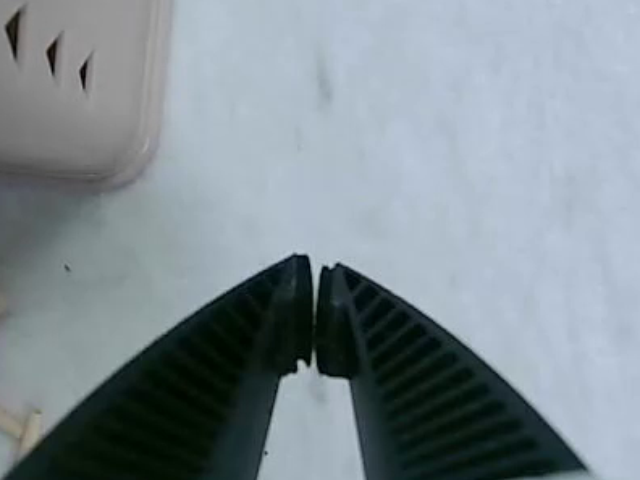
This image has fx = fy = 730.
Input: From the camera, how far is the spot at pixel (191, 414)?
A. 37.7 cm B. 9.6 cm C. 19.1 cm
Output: B
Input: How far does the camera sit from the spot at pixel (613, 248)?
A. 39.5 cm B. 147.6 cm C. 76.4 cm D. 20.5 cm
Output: D
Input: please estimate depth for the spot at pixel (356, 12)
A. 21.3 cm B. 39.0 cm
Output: A
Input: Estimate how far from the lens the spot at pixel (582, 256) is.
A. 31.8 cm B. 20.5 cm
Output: B
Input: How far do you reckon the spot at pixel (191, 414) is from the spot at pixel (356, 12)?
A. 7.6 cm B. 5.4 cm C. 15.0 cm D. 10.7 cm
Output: C
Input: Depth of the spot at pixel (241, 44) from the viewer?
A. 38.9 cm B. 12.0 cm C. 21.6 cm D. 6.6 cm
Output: C
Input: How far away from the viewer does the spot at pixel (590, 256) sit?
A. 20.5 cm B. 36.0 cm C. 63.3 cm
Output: A
